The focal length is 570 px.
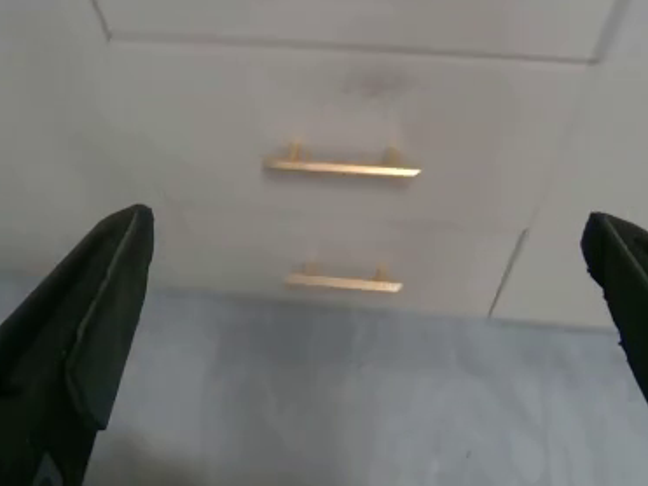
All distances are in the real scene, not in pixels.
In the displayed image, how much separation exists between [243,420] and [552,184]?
52.8 cm

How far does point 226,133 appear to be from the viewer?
0.53m

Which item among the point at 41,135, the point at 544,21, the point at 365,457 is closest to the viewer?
the point at 544,21

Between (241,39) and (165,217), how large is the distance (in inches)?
11.02

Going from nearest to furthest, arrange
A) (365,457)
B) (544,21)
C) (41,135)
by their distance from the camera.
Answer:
(544,21) < (41,135) < (365,457)

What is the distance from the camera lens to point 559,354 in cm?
84.0

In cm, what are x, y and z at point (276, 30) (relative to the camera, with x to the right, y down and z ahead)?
(-3.5, -15.8, 42.6)

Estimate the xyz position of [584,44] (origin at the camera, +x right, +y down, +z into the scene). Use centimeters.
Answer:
(18.5, -14.1, 40.1)

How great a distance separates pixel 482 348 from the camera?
0.85 meters

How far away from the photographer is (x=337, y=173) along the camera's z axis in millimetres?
555

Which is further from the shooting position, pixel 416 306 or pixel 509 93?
pixel 416 306

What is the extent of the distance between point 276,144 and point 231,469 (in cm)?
47.8

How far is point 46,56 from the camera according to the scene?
18.47 inches

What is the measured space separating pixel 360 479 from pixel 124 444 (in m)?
0.33

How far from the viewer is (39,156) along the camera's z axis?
58.9 cm

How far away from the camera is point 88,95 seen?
1.644ft

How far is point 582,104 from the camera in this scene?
445 mm

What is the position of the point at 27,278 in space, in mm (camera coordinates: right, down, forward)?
(-497, 60, 960)

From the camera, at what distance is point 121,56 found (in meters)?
0.46

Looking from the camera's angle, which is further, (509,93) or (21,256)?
(21,256)

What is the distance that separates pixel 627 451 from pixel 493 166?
50.5 centimetres

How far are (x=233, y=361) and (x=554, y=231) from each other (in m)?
0.50

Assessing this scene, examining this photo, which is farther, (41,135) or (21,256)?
(21,256)
